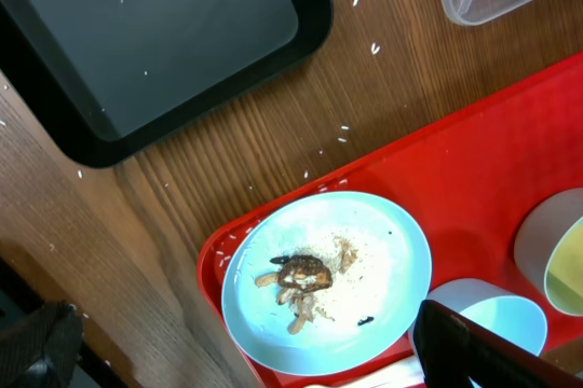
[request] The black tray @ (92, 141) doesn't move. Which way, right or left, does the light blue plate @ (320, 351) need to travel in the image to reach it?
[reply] left
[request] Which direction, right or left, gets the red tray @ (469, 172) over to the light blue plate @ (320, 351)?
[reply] left
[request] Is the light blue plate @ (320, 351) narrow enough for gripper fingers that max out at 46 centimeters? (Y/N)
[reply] Y
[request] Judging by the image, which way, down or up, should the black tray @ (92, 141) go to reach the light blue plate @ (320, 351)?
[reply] down
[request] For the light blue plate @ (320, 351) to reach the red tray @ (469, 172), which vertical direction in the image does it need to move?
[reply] up
